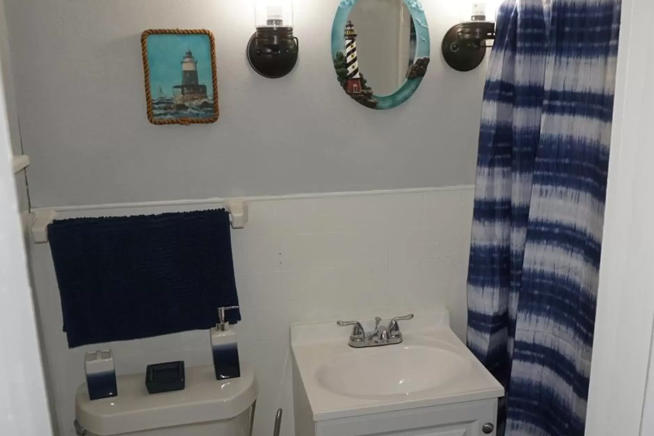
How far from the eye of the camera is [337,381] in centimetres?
199

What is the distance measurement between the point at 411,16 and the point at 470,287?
81cm

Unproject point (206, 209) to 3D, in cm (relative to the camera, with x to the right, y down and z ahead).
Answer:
(-34, -2, 201)

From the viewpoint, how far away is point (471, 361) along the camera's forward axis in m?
1.97

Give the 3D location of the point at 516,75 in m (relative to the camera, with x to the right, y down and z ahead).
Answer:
(0.51, -0.38, 1.85)

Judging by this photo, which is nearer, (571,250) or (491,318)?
(571,250)

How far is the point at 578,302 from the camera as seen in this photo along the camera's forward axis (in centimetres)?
164

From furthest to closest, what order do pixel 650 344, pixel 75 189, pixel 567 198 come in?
pixel 75 189 > pixel 567 198 > pixel 650 344

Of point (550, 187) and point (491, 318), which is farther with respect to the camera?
point (491, 318)

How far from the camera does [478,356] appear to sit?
2075 millimetres

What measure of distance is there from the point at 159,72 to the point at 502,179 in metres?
0.99

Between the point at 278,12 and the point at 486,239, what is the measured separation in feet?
2.82

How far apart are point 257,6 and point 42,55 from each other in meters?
0.56

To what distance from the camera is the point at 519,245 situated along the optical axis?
1.92 metres

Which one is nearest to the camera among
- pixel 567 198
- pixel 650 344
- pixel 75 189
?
pixel 650 344

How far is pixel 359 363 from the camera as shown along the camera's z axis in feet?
6.73

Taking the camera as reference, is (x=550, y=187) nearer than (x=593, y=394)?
No

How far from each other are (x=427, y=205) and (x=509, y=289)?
1.19 feet

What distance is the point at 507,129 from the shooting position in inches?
77.1

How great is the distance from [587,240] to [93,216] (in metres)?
1.31

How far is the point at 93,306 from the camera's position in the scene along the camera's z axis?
76.4 inches

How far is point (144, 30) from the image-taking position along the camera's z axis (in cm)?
189

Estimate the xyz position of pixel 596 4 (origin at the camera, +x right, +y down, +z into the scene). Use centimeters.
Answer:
(61, -48, 154)
